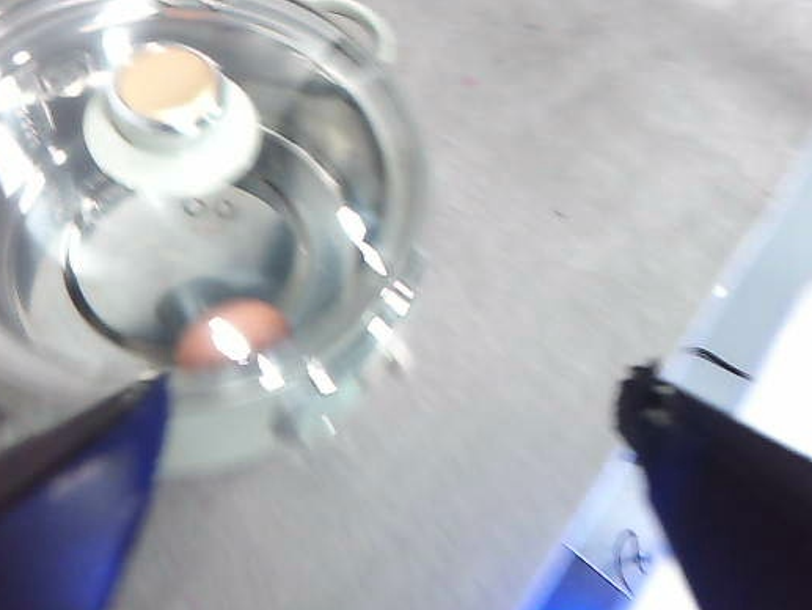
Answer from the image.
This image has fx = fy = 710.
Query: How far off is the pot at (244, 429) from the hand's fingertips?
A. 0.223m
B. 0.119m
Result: A
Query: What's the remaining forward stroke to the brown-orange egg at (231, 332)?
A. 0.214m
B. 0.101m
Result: A
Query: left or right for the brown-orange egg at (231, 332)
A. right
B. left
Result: B
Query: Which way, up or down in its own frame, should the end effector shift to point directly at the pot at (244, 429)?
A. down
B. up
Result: A
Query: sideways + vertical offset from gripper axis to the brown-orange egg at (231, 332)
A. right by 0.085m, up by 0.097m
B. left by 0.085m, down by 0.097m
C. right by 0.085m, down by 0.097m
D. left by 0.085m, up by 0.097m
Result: B
